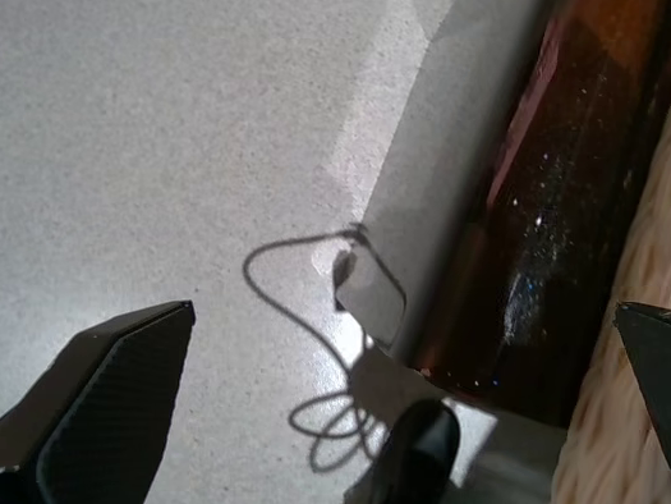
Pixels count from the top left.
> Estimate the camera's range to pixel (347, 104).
I'd say 46.2 cm.
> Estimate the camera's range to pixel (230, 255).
I'd say 46.7 cm.
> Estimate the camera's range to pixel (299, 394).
I'd say 46.4 cm.
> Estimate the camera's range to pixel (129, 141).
I'd say 48.7 cm.
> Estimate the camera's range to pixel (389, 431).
I'd say 44.8 cm.
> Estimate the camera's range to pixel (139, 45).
I'd say 49.3 cm.
